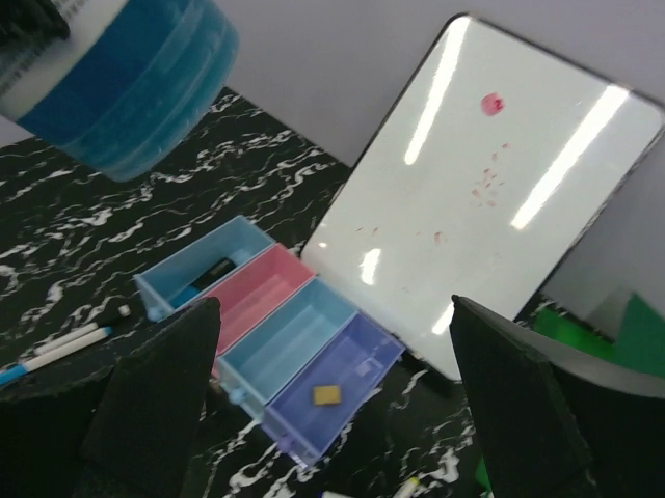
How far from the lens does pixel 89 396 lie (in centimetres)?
7.4

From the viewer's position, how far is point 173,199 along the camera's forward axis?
674 millimetres

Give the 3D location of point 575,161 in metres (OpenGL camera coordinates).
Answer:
(0.290, 0.112, -0.491)

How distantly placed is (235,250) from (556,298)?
535 mm

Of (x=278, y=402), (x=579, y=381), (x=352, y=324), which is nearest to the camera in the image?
(x=579, y=381)

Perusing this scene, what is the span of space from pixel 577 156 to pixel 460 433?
14.74 inches

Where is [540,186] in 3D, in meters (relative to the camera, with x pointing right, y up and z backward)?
(0.254, 0.084, -0.503)

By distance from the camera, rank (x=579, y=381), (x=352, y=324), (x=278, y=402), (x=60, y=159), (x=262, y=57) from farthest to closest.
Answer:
1. (x=262, y=57)
2. (x=60, y=159)
3. (x=352, y=324)
4. (x=278, y=402)
5. (x=579, y=381)

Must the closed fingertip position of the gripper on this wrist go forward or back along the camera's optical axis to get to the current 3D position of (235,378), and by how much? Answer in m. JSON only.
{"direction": "forward", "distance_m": 0.291}

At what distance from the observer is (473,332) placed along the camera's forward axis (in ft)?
0.410

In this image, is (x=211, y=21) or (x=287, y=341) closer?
(x=211, y=21)

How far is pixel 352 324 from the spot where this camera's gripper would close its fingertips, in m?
0.395

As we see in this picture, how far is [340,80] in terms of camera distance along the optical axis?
2.347 ft

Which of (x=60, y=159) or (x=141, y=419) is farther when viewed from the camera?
(x=60, y=159)

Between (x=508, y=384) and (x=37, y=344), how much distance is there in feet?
1.873

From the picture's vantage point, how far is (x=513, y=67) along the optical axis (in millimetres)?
515

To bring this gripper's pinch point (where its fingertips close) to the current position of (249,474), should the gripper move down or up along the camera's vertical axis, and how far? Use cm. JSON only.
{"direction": "down", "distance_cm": 22.6}

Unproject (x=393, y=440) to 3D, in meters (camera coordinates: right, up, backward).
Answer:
(0.070, -0.230, -0.497)

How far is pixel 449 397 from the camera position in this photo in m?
0.545

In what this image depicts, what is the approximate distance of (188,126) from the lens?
0.365ft

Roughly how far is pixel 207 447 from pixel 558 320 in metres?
0.555

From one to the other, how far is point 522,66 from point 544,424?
1.787ft

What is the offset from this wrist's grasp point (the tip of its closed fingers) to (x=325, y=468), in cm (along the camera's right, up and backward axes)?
(-1.1, -22.8, -31.5)

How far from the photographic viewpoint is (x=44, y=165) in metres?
0.671

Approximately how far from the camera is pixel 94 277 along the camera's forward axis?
22.06 inches

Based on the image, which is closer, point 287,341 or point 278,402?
point 278,402

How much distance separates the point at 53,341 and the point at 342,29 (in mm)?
616
